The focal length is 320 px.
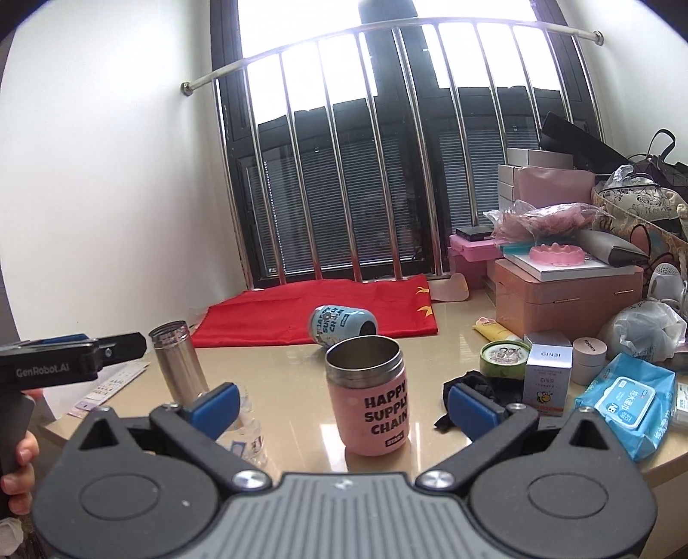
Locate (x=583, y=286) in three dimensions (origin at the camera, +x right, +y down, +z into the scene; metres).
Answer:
(0.369, -0.038, 0.391)

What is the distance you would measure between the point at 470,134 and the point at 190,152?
0.966 m

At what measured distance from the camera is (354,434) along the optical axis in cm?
31.1

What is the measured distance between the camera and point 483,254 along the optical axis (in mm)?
698

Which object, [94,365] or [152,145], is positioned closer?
[94,365]

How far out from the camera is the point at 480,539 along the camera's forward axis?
3.8 cm

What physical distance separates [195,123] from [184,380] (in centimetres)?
105.4

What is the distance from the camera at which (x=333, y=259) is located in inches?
42.53

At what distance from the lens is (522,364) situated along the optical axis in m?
0.371

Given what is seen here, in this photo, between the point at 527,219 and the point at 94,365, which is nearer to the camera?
the point at 94,365

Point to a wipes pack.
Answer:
(628,400)

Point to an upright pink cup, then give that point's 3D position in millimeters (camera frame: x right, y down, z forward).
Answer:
(369, 398), at (24, 82, 291)

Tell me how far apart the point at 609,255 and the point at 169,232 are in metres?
1.106

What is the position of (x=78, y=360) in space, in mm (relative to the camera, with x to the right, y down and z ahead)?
(-146, 28, 129)

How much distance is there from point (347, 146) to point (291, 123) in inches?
7.80

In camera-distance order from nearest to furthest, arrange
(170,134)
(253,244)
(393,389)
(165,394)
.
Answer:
(393,389)
(165,394)
(170,134)
(253,244)

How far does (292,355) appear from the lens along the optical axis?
2.042 feet

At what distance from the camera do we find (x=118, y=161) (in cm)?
65.5

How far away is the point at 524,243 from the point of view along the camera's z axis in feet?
1.694
